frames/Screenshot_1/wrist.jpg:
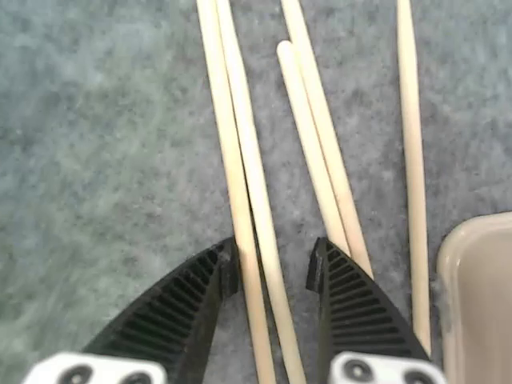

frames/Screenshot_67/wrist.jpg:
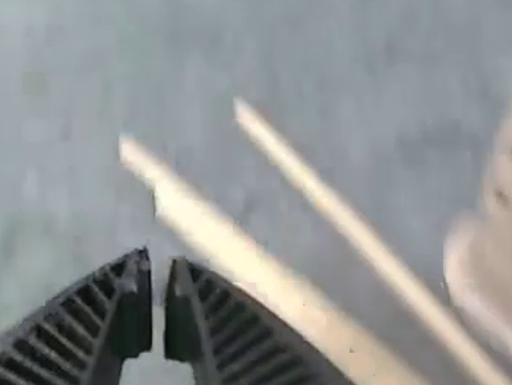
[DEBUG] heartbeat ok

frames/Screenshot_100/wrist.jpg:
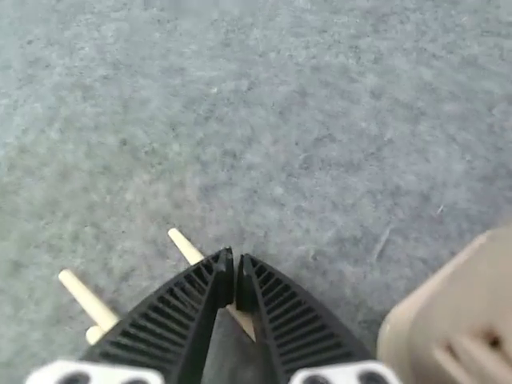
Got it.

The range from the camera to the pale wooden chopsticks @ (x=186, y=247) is 0.138 m.
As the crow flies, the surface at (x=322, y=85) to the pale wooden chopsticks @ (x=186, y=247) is 0.093 m.
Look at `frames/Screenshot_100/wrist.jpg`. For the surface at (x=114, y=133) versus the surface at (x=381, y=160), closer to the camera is the surface at (x=381, y=160).
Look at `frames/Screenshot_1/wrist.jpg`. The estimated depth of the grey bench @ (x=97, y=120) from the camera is 0.122 m.
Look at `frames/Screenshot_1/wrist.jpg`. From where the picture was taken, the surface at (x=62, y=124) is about 0.121 m away.
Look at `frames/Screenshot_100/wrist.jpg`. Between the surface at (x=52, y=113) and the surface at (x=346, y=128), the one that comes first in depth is the surface at (x=346, y=128).
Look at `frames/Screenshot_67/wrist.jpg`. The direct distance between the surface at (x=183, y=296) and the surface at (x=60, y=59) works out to 0.179 m.
